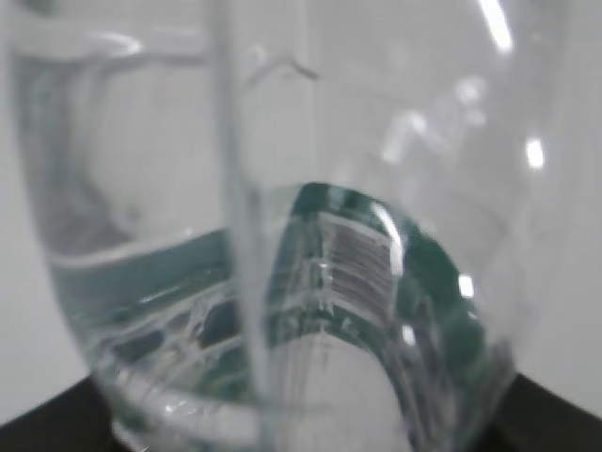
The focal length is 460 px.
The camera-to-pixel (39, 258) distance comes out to 29.7 centimetres.
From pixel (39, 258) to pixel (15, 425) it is 26.4 centimetres.
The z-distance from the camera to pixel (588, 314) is 27.6 centimetres.
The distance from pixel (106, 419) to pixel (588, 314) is 29.0 centimetres.
